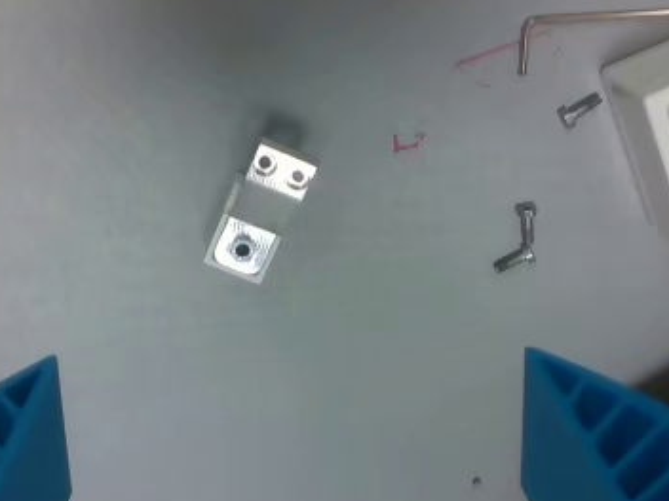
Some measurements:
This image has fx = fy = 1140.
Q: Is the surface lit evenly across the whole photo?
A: No, the lighting is uneven, with a darker patch near the top and brighter areas elsewhere.
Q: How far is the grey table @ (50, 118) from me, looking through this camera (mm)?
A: Around 325mm
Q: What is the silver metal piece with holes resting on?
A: It is resting on a plain grey surface.
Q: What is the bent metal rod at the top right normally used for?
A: Turning hex socket screws
